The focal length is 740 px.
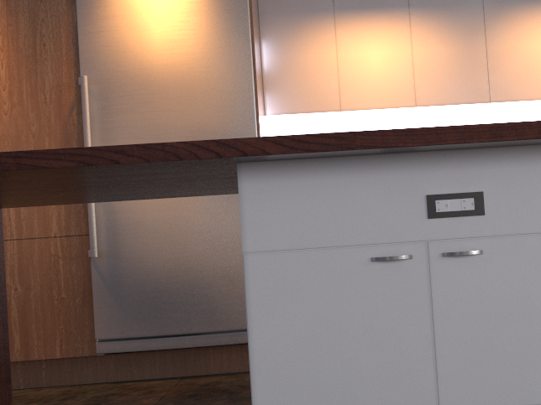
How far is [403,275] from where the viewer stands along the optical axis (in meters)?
2.05

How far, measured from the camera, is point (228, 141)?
6.52 feet

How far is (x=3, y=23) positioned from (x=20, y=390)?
80.0 inches

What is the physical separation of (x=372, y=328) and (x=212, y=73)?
2.49m

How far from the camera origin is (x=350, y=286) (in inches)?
81.1

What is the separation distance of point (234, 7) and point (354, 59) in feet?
3.04

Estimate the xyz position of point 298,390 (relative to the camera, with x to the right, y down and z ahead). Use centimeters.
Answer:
(8, 52, 205)

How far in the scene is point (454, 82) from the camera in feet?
15.5

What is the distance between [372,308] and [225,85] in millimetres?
2418

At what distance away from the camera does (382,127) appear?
4980 millimetres

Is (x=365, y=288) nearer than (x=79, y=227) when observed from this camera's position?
Yes

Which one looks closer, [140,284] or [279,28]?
[140,284]

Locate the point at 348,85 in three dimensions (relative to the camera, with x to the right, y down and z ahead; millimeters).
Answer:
(499, -749, 4775)

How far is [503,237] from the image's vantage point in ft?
6.70

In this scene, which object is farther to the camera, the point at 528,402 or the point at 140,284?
the point at 140,284

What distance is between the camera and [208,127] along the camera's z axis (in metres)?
4.20

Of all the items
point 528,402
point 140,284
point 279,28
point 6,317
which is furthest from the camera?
point 279,28

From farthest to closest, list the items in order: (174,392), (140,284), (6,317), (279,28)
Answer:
(279,28)
(140,284)
(174,392)
(6,317)

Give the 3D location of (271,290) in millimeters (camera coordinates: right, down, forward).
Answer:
(4, 245, 2072)

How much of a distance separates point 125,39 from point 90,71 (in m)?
0.26

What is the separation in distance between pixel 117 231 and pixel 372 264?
7.91 ft

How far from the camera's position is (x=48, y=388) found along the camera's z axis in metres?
4.20

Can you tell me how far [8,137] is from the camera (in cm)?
432
